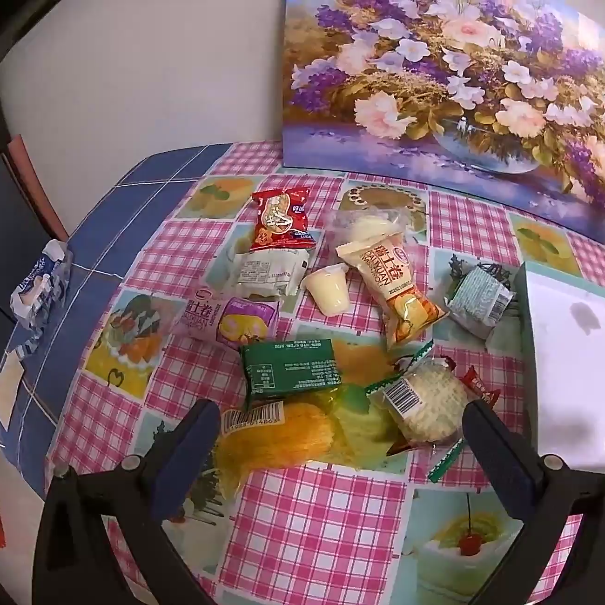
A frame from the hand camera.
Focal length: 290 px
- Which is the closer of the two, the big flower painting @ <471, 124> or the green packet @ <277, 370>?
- The green packet
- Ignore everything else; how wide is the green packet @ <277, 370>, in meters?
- 0.041 meters
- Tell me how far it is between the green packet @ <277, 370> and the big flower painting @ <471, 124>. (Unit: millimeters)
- 402 millimeters
